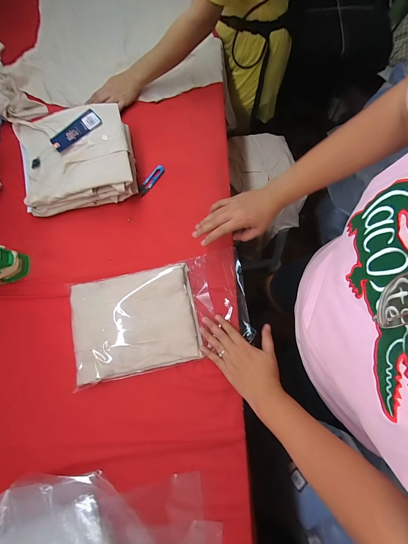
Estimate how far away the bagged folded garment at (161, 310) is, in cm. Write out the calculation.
Endpoints: (71, 337), (244, 297)
Physical size ≈ 37.7 cm
Size in pixels = √((244 − 71)² + (337 − 297)²) = 178 px
Focal length ≈ 240 px
Depth = focal length × physical size ÷ size in pixels = 240 × 37.7 ÷ 178 = 50.8 cm
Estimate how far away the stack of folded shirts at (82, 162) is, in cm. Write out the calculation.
Endpoints: (23, 171), (133, 149)
Physical size ≈ 26.9 cm
Size in pixels = √((133 − 23)² + (171 − 149)²) = 112 px
Depth = focal length × physical size ÷ size in pixels = 240 × 26.9 ÷ 112 = 57.6 cm
